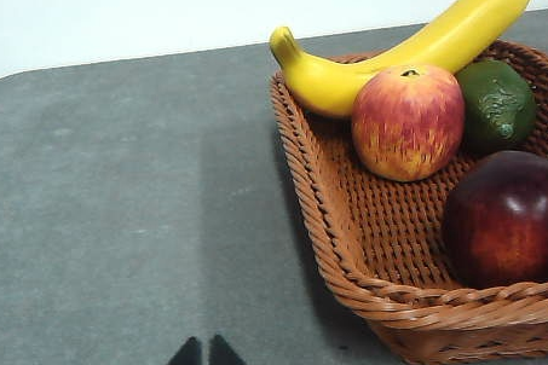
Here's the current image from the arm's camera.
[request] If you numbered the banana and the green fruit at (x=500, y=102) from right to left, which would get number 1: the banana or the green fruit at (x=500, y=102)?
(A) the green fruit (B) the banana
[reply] (A) the green fruit
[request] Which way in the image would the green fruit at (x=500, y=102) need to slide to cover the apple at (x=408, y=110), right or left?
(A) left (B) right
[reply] (A) left
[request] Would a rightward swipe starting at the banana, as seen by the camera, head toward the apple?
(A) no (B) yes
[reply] (B) yes
